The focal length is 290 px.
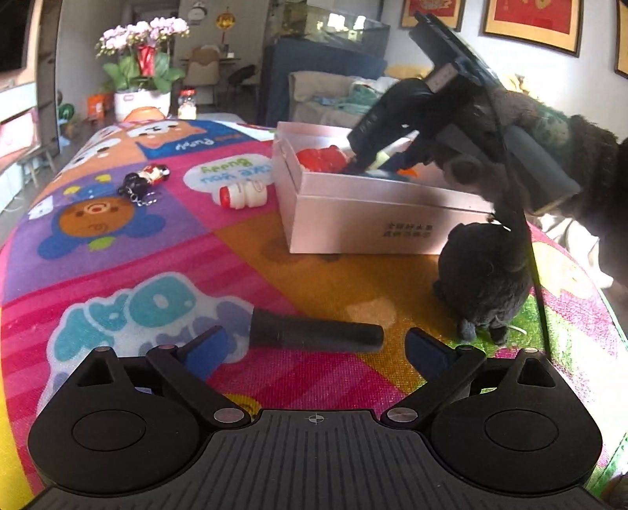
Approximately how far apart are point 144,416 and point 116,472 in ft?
0.062

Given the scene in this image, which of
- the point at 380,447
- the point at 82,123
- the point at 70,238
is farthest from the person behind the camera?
the point at 82,123

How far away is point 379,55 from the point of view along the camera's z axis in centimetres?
206.2

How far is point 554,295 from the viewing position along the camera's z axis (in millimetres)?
245

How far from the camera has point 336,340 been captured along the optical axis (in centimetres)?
15.1

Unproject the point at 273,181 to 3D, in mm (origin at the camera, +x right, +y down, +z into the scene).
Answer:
(-50, -95, 350)

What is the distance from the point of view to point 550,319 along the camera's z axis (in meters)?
0.209

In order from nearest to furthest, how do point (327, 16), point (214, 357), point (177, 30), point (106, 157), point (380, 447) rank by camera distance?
point (380, 447)
point (214, 357)
point (106, 157)
point (177, 30)
point (327, 16)

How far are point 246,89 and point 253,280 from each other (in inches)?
158.26

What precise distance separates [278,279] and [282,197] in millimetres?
99

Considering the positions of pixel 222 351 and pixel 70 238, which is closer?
pixel 222 351

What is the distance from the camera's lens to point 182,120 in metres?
0.494

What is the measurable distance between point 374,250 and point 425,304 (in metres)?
0.065

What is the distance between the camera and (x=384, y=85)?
6.111 feet

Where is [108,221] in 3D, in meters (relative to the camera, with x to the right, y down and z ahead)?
(-0.194, -0.035, 0.226)

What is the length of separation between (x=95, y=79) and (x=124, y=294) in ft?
14.805

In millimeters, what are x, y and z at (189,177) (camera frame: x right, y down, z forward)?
(-153, -100, 329)

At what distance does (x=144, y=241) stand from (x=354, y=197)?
17.6 centimetres

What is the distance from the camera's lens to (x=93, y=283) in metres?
0.164

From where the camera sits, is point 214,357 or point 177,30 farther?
point 177,30

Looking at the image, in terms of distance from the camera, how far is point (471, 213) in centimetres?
24.4

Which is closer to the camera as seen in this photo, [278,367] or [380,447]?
[380,447]

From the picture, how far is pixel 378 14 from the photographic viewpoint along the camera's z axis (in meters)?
1.956
